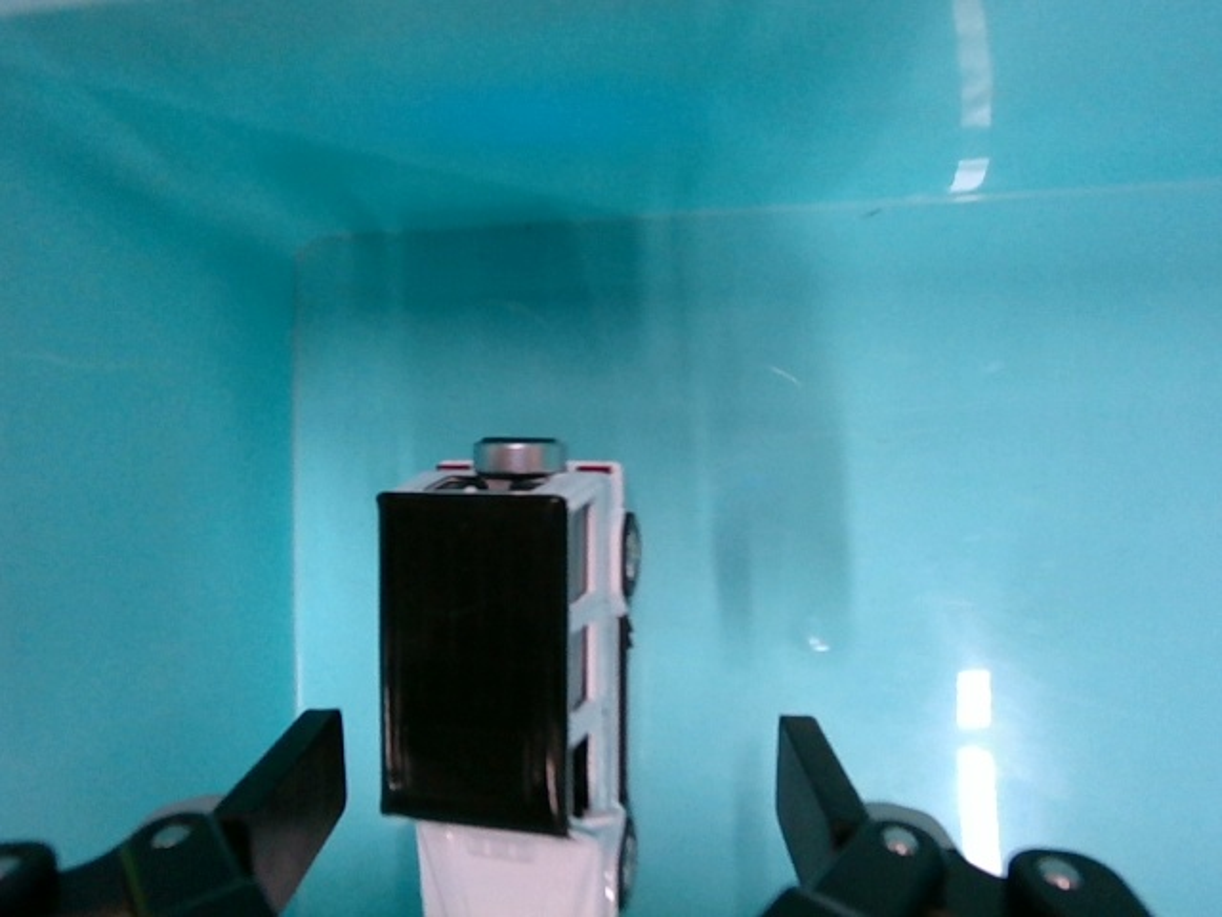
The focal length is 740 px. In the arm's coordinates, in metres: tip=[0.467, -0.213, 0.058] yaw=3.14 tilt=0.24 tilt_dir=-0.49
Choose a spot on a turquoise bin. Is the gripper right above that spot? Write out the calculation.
Turquoise bin: pixel (863, 268)
Going straight down, the gripper lands at: (567, 730)
Gap right in the image ≈ 0.072 m
Gap up in the image ≈ 0.113 m
Image right, in the arm's axes = (cos(yaw), sin(yaw)) = (cos(3.14), sin(3.14)) = (-1.000, 0.002)
Image up, in the arm's axes = (-sin(yaw), cos(yaw)) = (-0.002, -1.000)
Move = gap right × image right + gap up × image up = 0.072 × (-1.000, 0.002) + 0.113 × (-0.002, -1.000) = (-0.072, -0.113) m
New position = tip + move = (0.467, -0.213) + (-0.072, -0.113) = (0.395, -0.326) m
Length of the move = √((-0.072)² + (-0.113)²) = 0.134 m
Lined up (within 0.02 m)? 0.134 ≥ 0.02, so no
